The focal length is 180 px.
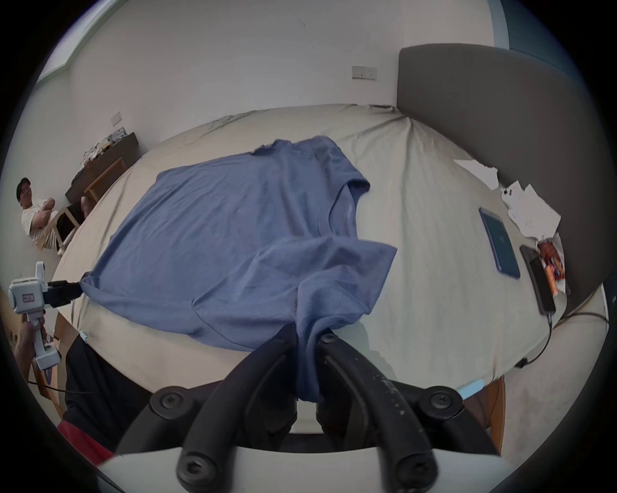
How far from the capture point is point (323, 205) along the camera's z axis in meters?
0.295

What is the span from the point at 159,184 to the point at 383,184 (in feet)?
2.174

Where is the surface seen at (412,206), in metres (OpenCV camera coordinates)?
(0.188, -0.073, 0.292)

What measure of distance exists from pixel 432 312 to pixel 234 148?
685mm

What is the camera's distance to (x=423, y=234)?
252 millimetres

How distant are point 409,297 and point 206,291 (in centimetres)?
25.6

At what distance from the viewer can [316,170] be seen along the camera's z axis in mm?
366

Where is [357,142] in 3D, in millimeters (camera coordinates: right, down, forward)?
(148, -323, 488)

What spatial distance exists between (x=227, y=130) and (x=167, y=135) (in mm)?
933

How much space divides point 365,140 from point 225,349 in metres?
0.619

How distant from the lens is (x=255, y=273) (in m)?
0.211

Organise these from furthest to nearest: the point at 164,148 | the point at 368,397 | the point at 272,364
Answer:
the point at 164,148 → the point at 272,364 → the point at 368,397

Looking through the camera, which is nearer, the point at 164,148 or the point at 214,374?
the point at 214,374

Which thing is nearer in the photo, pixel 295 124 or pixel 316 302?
pixel 316 302

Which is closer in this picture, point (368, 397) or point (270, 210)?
point (368, 397)

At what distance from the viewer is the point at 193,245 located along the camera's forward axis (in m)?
0.265

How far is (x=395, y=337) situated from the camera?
0.169 m

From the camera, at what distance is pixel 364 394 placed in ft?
0.156

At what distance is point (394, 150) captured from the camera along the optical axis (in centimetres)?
44.5

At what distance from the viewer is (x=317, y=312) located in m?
0.111

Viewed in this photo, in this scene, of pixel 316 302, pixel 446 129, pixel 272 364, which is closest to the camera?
pixel 272 364

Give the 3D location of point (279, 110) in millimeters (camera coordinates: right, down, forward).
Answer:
(-190, -888, 958)

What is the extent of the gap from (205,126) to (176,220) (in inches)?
44.57
